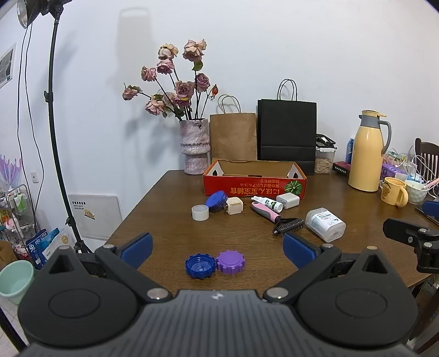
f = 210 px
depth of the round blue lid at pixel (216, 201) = 536 millimetres
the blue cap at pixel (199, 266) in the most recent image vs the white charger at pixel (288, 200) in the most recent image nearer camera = The blue cap
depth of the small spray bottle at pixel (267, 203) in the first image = 546 millimetres
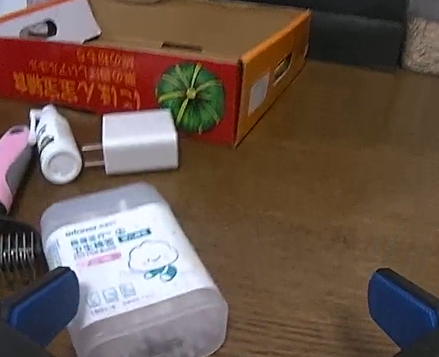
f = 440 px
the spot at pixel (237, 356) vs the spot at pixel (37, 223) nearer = The spot at pixel (237, 356)
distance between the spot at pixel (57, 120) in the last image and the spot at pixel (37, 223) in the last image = 93 millimetres
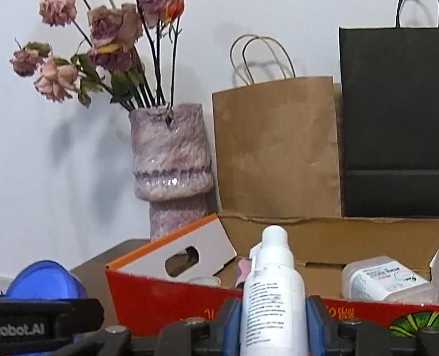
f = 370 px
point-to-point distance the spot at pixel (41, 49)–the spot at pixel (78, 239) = 437 millimetres
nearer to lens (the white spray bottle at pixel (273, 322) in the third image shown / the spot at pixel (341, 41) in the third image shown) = The white spray bottle at pixel (273, 322) in the third image shown
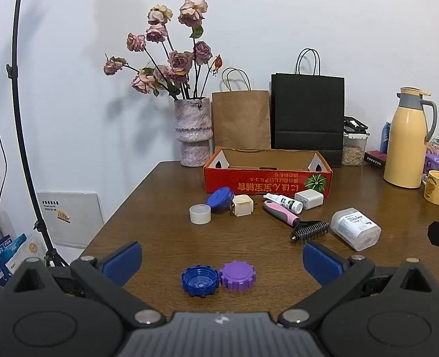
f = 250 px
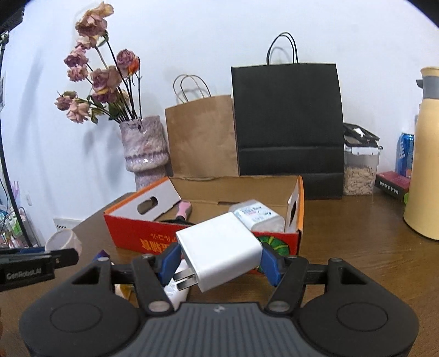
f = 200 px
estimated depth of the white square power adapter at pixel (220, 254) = 124 millimetres
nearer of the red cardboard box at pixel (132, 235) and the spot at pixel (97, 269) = The spot at pixel (97, 269)
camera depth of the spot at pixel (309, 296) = 191 millimetres
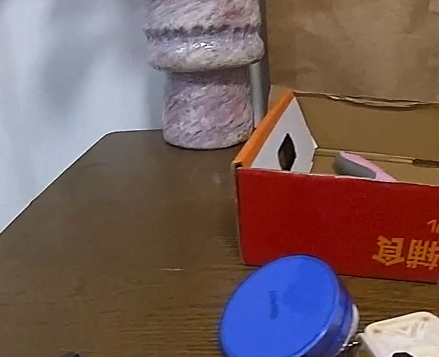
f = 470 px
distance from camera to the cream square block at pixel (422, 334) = 184 millimetres
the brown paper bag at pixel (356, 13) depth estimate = 477 millimetres
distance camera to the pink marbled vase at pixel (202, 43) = 460 millimetres
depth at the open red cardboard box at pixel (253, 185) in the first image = 618 millimetres
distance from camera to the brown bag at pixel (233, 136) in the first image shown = 863 millimetres
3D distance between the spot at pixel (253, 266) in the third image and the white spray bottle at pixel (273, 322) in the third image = 40 millimetres
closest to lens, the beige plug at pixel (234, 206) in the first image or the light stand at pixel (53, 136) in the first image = The beige plug
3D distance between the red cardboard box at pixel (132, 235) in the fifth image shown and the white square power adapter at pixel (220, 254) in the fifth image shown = 231 millimetres
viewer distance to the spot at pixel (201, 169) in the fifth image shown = 532 millimetres
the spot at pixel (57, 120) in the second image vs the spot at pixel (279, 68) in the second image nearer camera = The spot at pixel (57, 120) in the second image
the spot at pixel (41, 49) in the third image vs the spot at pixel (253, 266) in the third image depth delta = 439 millimetres
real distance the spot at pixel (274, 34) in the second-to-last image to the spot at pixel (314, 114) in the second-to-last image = 273 millimetres
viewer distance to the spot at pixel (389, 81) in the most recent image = 486 millimetres
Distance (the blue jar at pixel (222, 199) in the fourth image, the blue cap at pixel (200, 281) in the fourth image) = 230 millimetres
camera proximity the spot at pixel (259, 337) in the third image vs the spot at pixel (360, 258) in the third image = The spot at pixel (259, 337) in the third image
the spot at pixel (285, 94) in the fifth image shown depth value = 388 millimetres
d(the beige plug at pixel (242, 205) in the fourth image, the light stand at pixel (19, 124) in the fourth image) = 760 millimetres
